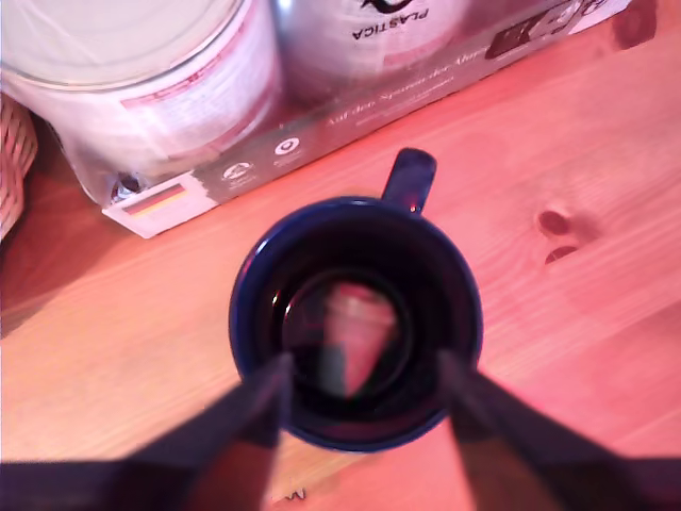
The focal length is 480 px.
please estimate depth for the mug at 355,330
Use cm. Tell me briefly.
About 22.4 centimetres.
So how far is the mug at 355,330 from pixel 204,353, in cm? Tell me briefly.
It's about 7.3 centimetres.
Need depth of pixel 493,311 from the camera. Use cm. Tell me briefly.
It's about 23.8 centimetres away.
Measure pixel 200,272 to pixel 351,44, straight line. Use cm. Tell me briefly.
About 12.7 centimetres apart.
In this image, which is closer: pixel 570,477 or pixel 200,272? Tell me briefly.
Looks like pixel 570,477.
Guess how far pixel 572,415 is from the lens. Use cm. Tell me briefly.
22.9 centimetres.
